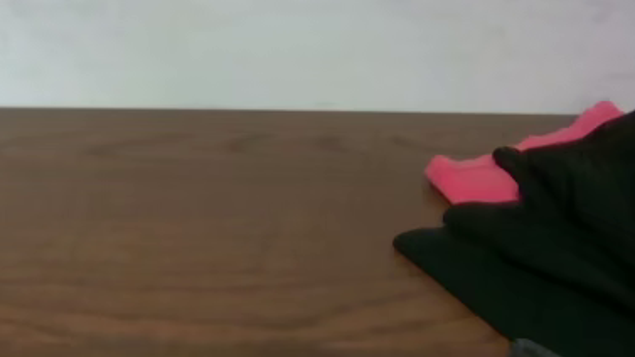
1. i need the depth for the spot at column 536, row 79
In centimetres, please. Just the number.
62.6
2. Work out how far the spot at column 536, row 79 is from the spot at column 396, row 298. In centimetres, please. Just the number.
36.4
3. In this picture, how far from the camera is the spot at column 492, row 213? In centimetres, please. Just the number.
42.8
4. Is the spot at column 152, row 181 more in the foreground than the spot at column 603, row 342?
No
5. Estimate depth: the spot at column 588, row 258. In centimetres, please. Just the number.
38.7
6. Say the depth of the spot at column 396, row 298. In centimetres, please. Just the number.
36.8
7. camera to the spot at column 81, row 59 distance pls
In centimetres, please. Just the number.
54.5
